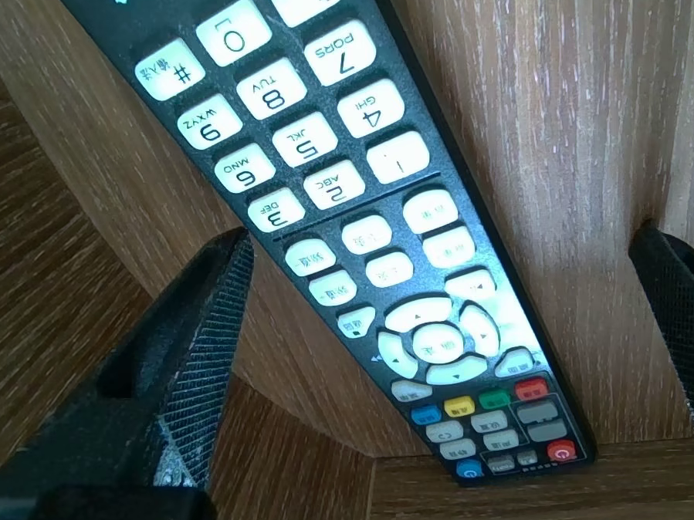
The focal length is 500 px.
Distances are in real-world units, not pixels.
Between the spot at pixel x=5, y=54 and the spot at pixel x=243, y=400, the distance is 5 in.
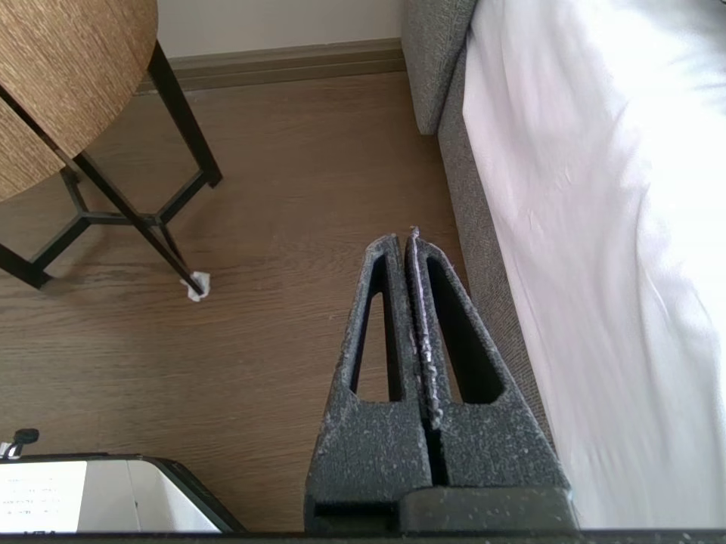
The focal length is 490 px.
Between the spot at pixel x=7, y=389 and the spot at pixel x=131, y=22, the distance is 28 in.
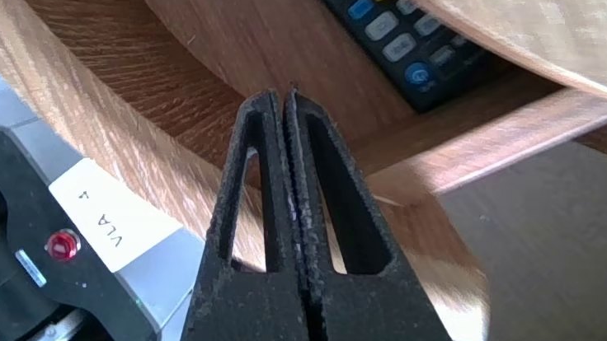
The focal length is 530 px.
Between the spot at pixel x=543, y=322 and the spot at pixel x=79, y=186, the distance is 23 in.
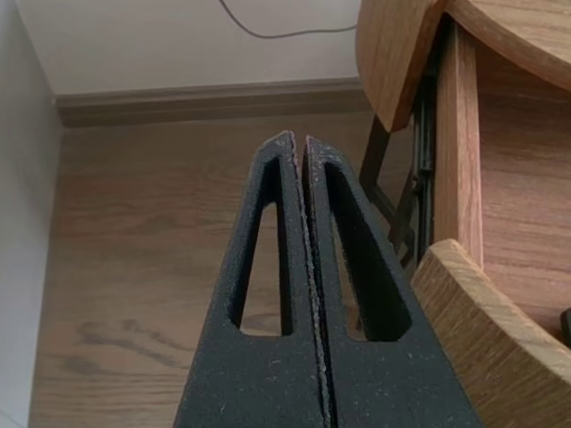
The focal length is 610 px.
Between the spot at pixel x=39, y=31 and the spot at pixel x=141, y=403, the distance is 21 in.
